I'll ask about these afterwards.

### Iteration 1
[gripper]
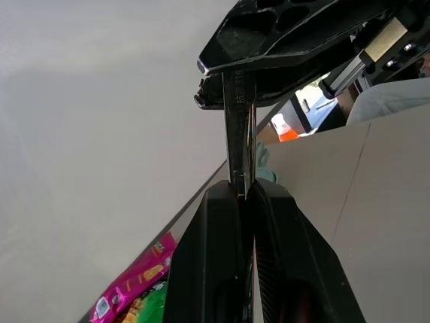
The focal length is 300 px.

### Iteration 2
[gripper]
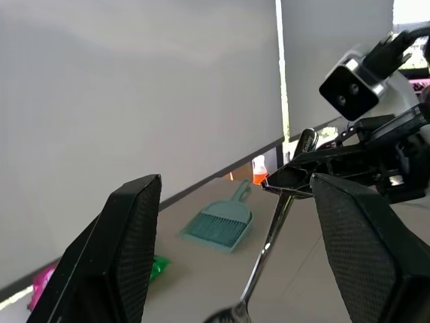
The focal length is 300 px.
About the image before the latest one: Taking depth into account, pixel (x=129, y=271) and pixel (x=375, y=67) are 52.7 centimeters apart.
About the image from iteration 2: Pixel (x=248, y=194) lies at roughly 79.2 centimeters from the camera.
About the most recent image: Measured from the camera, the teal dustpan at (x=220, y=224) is 63.9 centimeters away.
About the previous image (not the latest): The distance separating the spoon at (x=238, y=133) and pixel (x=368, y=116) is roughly 71.5 centimeters.
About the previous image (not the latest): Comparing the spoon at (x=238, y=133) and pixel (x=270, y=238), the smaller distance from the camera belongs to pixel (x=270, y=238).
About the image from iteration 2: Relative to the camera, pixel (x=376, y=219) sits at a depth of 6.9 centimeters.
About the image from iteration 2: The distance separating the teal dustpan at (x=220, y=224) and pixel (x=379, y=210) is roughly 58.2 centimeters.
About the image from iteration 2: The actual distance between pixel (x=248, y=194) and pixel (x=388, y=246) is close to 73.5 centimeters.
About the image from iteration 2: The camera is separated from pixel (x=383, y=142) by 19.5 centimeters.
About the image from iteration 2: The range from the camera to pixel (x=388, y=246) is 6.3 centimeters.
